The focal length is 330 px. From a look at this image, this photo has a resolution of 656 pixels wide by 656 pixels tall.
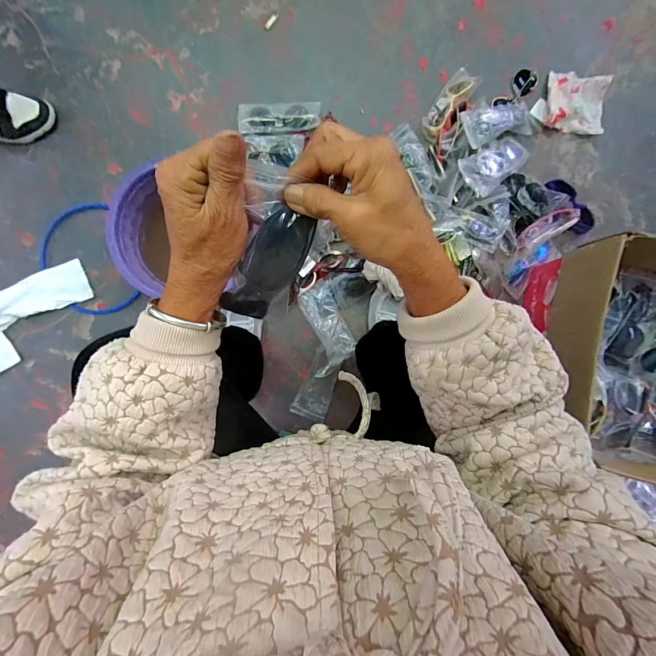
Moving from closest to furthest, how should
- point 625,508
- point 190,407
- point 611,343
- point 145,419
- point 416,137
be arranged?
point 625,508 < point 145,419 < point 190,407 < point 611,343 < point 416,137

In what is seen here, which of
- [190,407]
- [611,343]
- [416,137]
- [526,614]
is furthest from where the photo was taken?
[416,137]

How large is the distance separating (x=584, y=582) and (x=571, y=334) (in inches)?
22.34

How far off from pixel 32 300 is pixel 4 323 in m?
0.08

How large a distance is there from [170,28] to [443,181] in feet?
2.48

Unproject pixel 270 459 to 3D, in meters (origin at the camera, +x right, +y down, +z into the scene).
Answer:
(-0.044, 0.102, 0.254)

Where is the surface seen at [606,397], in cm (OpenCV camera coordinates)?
(53.5, 13.3, 63.1)

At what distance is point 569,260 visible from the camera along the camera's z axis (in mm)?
627

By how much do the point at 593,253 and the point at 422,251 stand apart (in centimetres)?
53.6

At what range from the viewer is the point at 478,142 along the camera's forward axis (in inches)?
28.61

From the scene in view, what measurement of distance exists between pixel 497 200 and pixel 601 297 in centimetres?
33.1

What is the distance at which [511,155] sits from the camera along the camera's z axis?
2.482 feet

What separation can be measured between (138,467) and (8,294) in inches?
31.45

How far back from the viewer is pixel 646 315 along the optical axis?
0.62 meters

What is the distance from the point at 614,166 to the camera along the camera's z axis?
0.80 metres

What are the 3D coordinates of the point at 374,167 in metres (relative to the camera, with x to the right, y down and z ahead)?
(0.029, -0.098, 0.202)

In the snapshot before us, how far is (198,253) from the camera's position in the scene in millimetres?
219

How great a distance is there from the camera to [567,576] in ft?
0.44

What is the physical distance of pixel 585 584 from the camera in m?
0.13

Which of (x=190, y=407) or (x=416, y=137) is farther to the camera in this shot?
(x=416, y=137)

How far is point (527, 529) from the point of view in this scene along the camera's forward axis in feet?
0.54

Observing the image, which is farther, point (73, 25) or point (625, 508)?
point (73, 25)

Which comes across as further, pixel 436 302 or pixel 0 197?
pixel 0 197
